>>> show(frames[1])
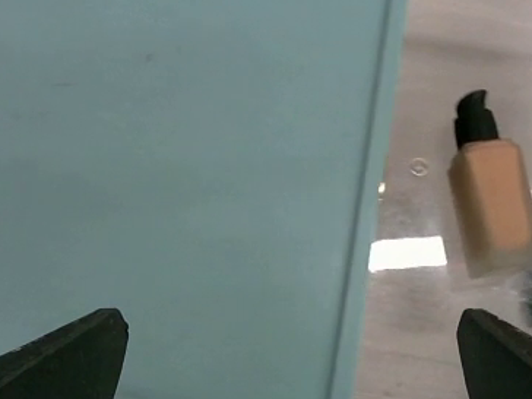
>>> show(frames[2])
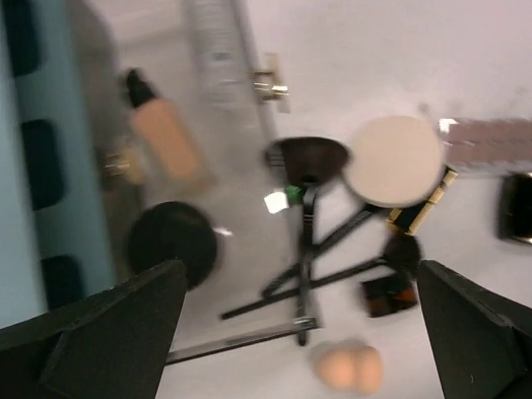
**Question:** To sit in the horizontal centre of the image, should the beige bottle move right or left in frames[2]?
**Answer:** Right

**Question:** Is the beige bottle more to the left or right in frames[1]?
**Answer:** Right

